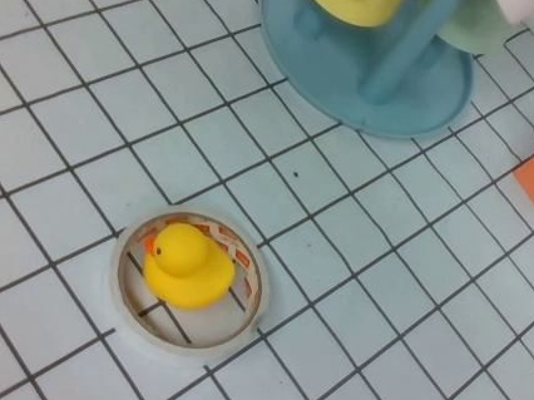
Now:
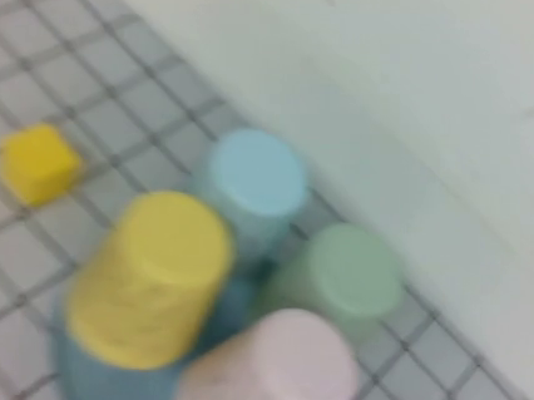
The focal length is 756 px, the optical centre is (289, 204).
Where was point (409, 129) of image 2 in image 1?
out of view
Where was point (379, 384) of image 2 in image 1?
[513, 103]
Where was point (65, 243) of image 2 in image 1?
out of view
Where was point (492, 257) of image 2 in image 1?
out of view
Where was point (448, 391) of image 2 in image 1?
out of view
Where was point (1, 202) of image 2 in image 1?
out of view
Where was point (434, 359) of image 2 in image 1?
out of view
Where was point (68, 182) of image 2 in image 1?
out of view
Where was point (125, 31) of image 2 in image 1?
out of view
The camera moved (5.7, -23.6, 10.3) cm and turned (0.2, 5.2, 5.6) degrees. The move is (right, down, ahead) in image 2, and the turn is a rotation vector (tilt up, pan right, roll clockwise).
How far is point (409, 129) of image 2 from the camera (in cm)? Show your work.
In image 1: out of view, so can't triangulate
Depth: about 54.8 cm
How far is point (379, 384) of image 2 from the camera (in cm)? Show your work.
In image 1: (513, 103)
Lens distortion: small
Without the rotation = (513, 103) rotated by (-0.2, -5.2, -5.6) degrees = (430, 90)
Parallax in y = 90 - 384 = -294 px
Pixels from centre = 90 - 204 = -114 px
Depth = (focal length * move down - pixels from centre * move ahead) / parallax = (756 * (-23.6) - (-114) * 10.3) / (-294) = (-17841.6 - (-1174.2)) / (-294) = -16667.4 / (-294) = 56.7 cm
